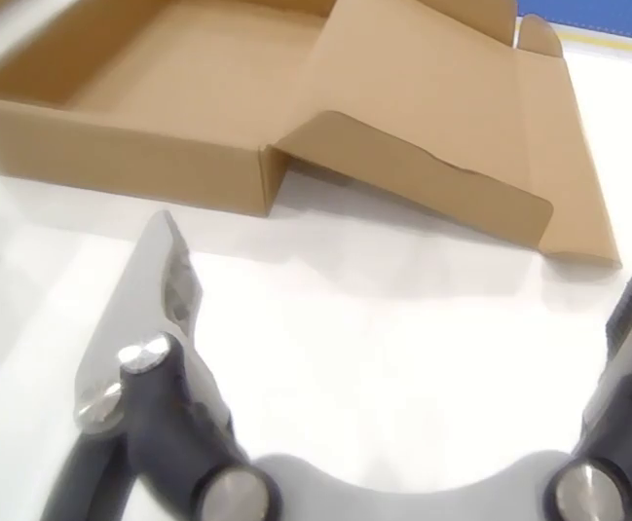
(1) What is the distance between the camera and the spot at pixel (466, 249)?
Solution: About 332mm from the camera.
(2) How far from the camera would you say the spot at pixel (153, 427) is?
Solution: 82mm from the camera.
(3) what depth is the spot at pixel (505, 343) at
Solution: Close to 289mm.
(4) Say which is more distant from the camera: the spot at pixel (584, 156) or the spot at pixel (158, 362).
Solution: The spot at pixel (584, 156), it's more distant.
